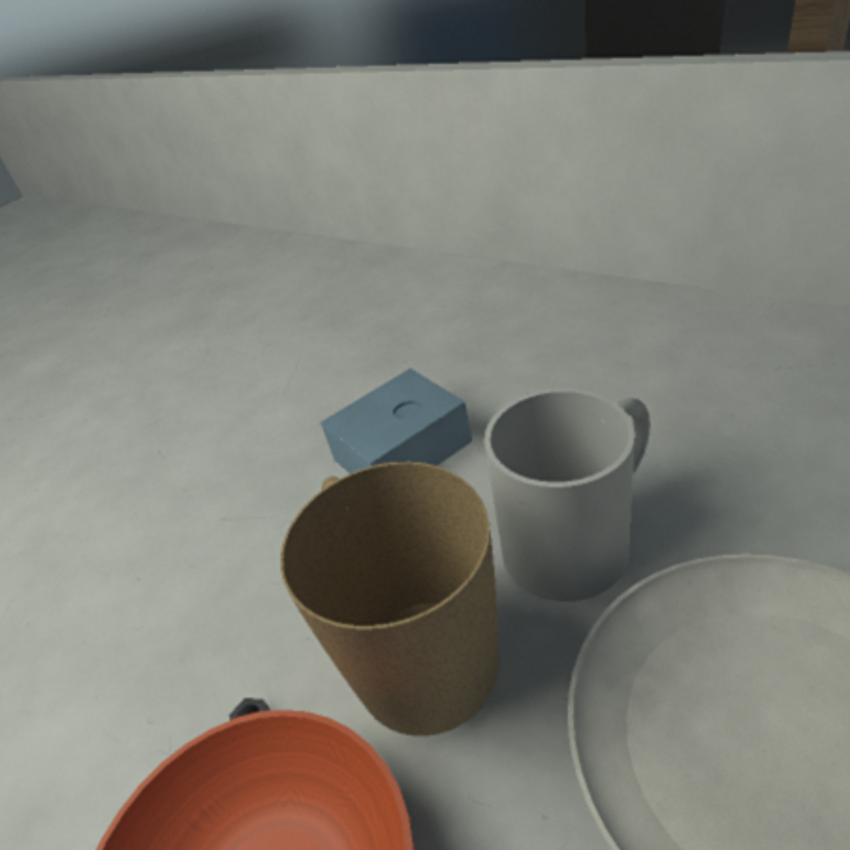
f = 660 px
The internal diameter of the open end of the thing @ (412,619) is 9 cm.
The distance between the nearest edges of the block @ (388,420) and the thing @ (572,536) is 8 cm.
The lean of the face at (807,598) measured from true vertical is 67 deg.
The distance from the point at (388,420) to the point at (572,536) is 18 cm.
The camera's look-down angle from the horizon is 39 deg.
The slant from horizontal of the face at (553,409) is 90 deg.
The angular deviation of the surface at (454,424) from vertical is 0 deg.
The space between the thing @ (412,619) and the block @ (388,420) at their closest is 6 cm.
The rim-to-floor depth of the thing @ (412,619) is 11 cm.
